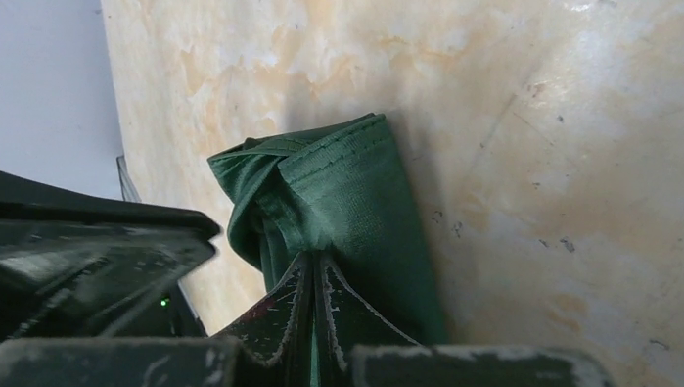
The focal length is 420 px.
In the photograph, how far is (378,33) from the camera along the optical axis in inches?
4.68

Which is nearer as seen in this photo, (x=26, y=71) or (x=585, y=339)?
(x=585, y=339)

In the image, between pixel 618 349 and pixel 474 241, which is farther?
pixel 474 241

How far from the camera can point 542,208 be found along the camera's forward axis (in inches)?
3.53

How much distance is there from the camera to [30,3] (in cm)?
48.6

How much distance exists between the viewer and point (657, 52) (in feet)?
0.224

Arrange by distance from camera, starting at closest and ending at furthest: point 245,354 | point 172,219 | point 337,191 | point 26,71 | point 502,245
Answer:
point 245,354 → point 502,245 → point 337,191 → point 172,219 → point 26,71

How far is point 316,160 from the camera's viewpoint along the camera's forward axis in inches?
4.81

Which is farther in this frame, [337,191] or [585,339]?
[337,191]

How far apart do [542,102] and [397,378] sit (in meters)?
0.071

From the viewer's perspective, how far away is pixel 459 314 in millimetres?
116

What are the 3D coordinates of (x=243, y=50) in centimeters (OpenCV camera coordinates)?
(-4.5, -6.5, 19.3)

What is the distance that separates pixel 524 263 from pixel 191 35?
0.227 metres

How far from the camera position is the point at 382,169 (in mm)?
118

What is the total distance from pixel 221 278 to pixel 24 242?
187 millimetres

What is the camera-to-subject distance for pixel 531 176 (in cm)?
9.0

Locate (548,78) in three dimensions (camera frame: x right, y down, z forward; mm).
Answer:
(40, -22, 83)

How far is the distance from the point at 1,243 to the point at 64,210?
0.064 ft

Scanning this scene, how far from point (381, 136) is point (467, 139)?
1.01 inches

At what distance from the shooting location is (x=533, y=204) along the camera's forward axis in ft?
0.299

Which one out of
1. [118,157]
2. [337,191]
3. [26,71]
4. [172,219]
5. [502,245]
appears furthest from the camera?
[118,157]

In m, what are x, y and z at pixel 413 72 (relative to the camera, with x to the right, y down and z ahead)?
(0.018, -0.031, 0.111)
